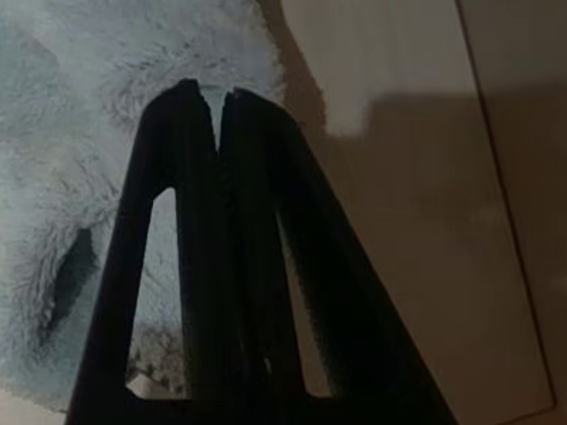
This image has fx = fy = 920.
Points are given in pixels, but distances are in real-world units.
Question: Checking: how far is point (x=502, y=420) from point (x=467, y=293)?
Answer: 44 mm.

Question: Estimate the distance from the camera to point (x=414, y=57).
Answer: 291 mm.

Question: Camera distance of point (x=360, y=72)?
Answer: 288 mm.

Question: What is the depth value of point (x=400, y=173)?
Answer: 294 mm.

